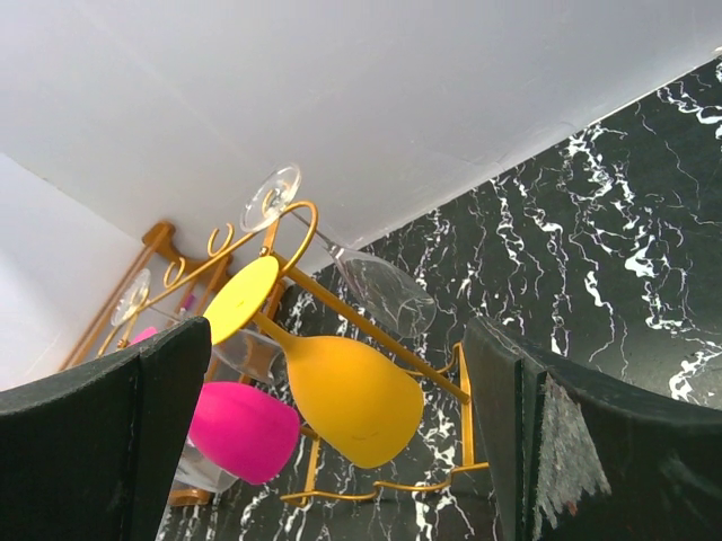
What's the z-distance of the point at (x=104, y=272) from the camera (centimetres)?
93.8 cm.

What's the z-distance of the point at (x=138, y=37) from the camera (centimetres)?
69.5 cm.

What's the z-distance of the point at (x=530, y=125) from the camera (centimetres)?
71.3 cm.

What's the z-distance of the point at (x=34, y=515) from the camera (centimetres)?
6.8 cm.

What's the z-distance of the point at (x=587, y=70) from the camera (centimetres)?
64.2 cm.

